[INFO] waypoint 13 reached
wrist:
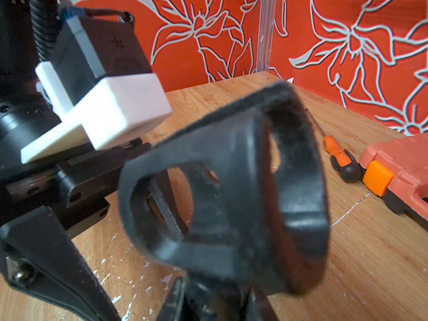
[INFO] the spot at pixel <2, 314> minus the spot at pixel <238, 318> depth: 15.7 cm
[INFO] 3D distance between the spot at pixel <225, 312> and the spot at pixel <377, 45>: 62.5 cm
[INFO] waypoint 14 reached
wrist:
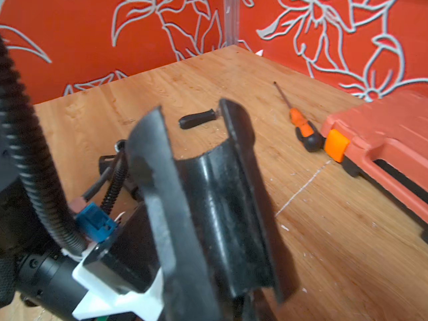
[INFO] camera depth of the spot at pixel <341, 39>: 51.7 cm
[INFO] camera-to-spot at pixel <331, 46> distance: 54.1 cm
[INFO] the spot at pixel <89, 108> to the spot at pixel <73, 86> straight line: 16.6 cm
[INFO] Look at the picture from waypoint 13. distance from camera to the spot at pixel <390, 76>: 48.5 cm
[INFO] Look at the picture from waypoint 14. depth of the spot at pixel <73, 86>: 63.6 cm
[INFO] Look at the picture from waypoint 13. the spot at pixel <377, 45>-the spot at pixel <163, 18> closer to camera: the spot at pixel <377, 45>
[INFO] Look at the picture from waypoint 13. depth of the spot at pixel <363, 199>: 32.7 cm
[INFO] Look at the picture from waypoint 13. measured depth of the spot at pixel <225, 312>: 6.9 cm
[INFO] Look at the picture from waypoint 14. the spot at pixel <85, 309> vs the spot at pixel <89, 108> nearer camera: the spot at pixel <85, 309>
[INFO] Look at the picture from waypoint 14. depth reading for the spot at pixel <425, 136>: 30.3 cm
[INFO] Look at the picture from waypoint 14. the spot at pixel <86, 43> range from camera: 60.3 cm
